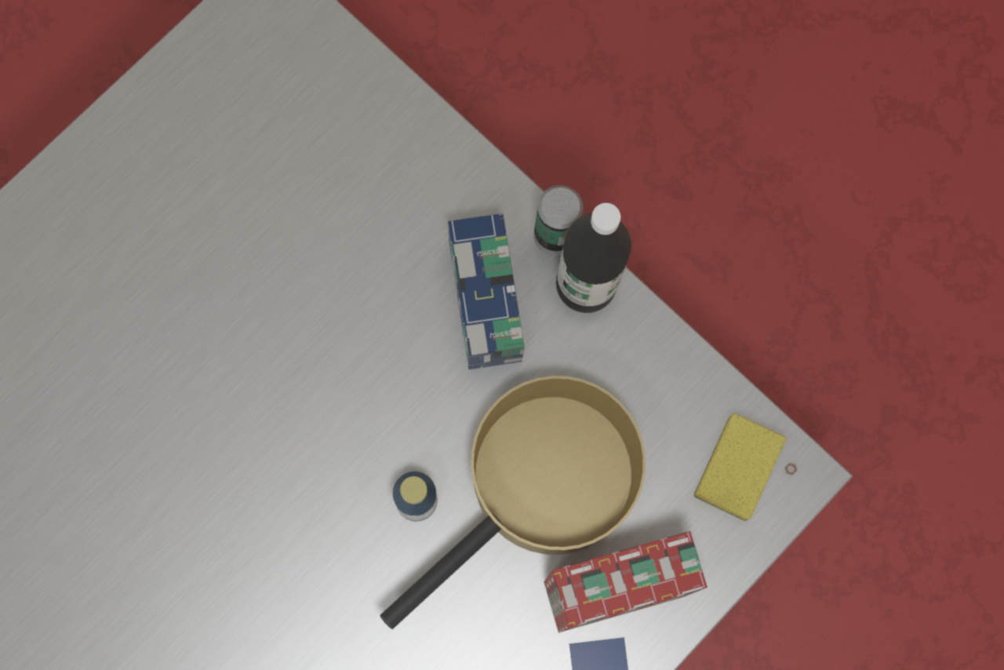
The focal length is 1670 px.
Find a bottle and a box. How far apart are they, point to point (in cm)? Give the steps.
Bottle: at (593, 260), depth ≈ 185.7 cm
Box: at (485, 291), depth ≈ 197.1 cm
Gap across the image ≈ 12.5 cm
Depth gap = 197.1 - 185.7 = 11.4 cm
Distance = sqrt(gap across the image^2 + depth gap^2) = sqrt(12.5^2 + 11.4^2) = 16.9 cm
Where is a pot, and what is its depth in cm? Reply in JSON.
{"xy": [544, 476], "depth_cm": 201.7}
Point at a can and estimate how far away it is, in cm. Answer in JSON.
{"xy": [555, 217], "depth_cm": 194.8}
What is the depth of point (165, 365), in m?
2.039
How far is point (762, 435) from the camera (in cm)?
200.9
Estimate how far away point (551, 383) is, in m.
1.955
